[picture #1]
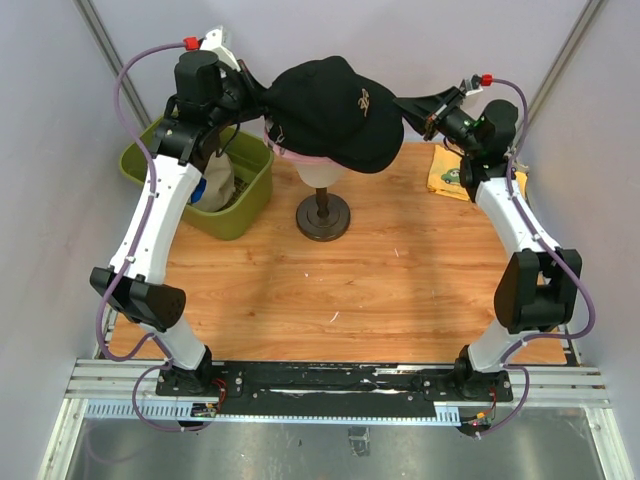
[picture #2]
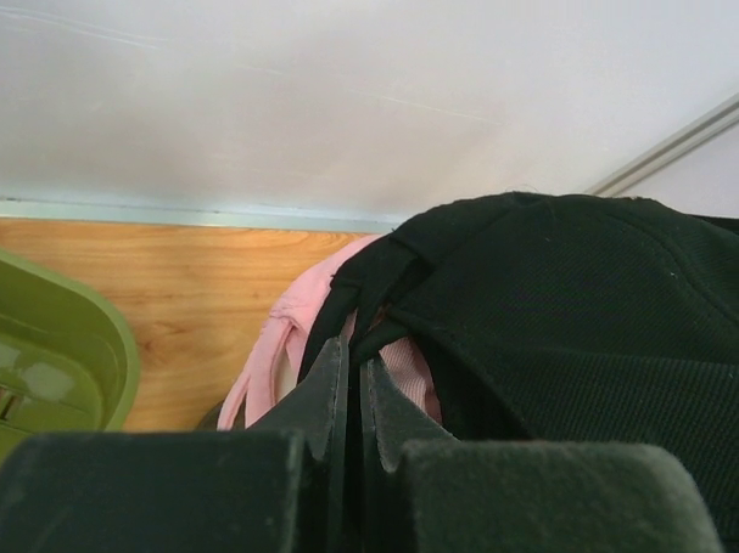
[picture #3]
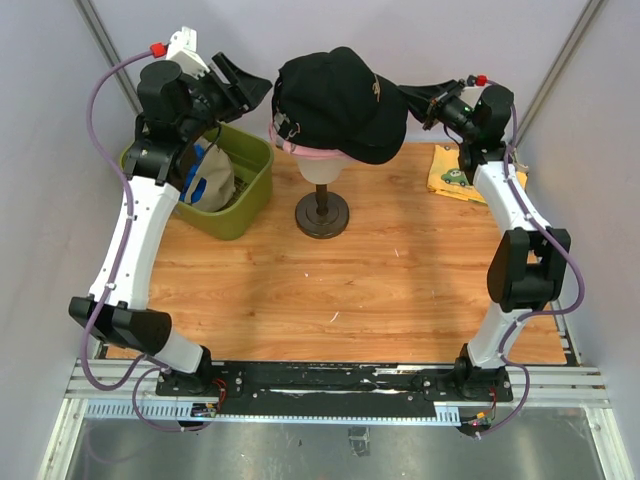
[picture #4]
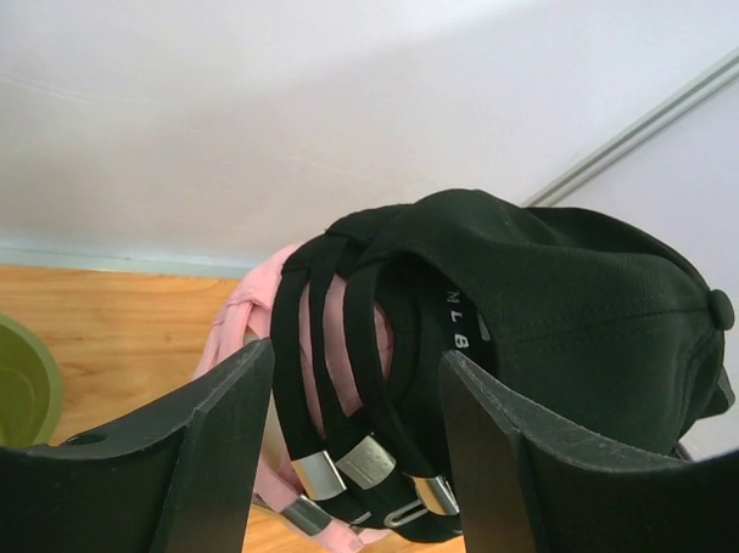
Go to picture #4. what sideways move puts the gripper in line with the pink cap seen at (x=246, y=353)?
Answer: Close to 2.9 cm left.
